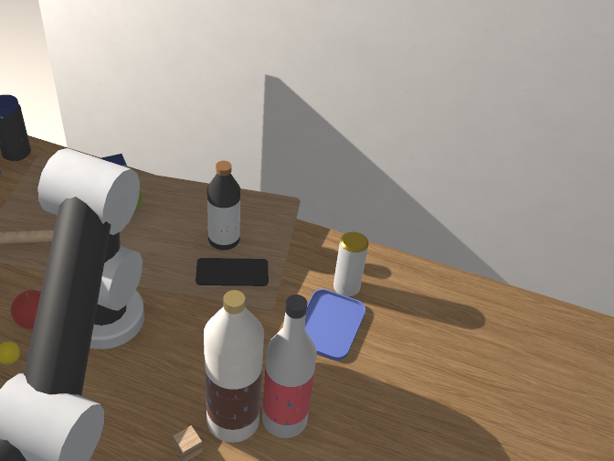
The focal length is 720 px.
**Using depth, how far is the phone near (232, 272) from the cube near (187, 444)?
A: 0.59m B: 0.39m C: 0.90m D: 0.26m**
B

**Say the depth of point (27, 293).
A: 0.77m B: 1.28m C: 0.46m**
B

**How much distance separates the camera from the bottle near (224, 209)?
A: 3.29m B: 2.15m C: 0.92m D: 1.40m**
D

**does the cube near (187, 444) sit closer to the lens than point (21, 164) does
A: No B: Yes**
B

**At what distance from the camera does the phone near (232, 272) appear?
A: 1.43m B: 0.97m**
A

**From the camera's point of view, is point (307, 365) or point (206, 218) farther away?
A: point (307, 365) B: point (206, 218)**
B

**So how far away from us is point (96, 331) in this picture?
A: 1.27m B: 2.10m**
A

